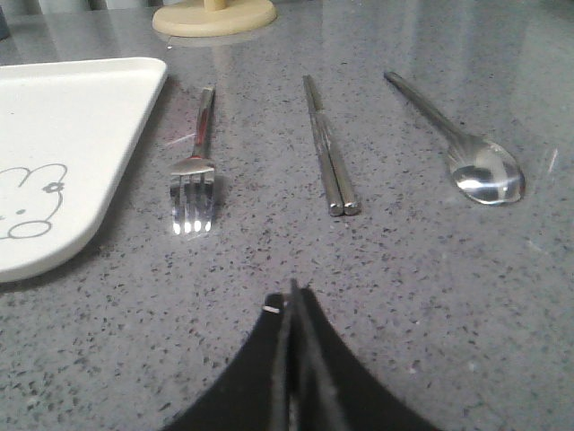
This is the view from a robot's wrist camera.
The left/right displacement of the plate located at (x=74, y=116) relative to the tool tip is 160 millimeters to the left.
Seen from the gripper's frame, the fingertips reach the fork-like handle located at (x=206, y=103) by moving 62 millimeters to the left, 26 millimeters up and 235 millimeters forward.
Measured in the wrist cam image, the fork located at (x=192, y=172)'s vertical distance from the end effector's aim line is 3 millimeters up.
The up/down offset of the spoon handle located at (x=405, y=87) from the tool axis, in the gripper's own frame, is 36 millimeters up.
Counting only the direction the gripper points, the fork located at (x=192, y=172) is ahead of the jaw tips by 133 millimeters.
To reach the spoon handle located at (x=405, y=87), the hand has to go right.
